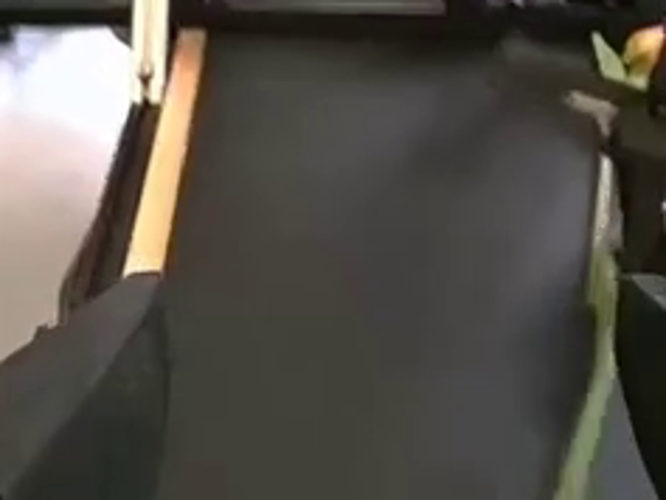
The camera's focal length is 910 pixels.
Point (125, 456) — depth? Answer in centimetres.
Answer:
8.4 centimetres
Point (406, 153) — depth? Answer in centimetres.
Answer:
56.4 centimetres
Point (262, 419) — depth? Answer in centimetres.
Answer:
39.8 centimetres
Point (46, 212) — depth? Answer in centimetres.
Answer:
192.6 centimetres
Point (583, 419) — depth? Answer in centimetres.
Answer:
40.4 centimetres
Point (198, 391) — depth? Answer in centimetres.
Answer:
41.0 centimetres
